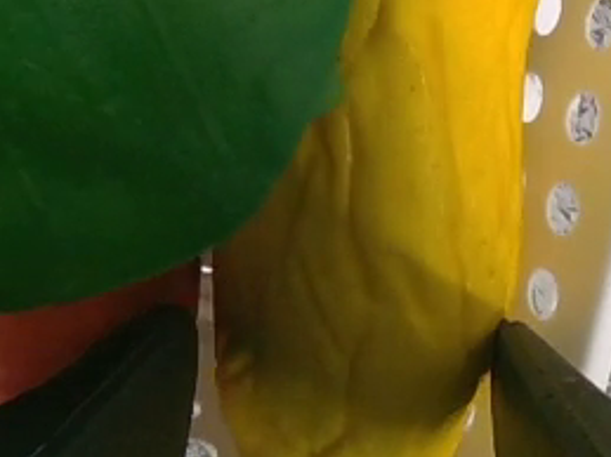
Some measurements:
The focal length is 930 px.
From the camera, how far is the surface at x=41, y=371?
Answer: 12.9cm, roughly.
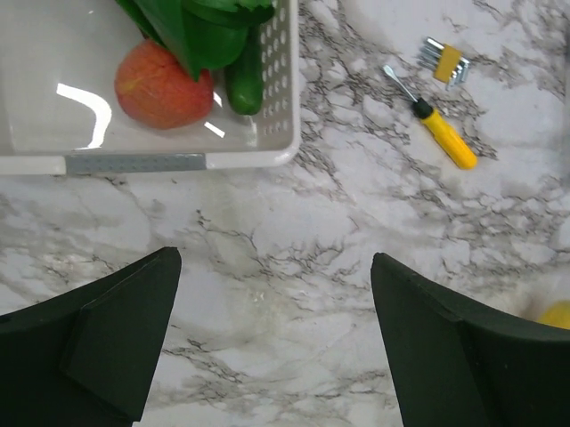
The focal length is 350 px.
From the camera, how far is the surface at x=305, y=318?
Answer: 35.1cm, roughly.
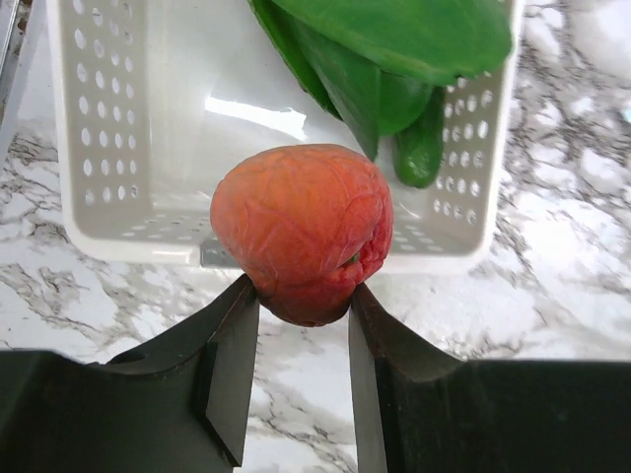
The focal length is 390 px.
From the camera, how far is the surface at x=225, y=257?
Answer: 18.4cm, roughly.
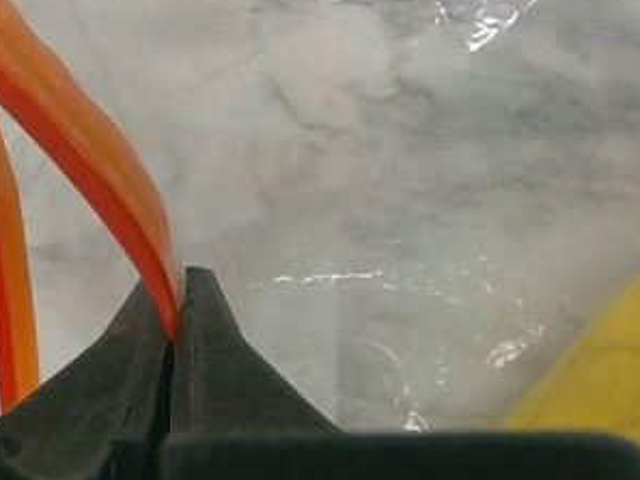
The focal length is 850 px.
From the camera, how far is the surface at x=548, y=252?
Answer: 26.0cm, roughly.
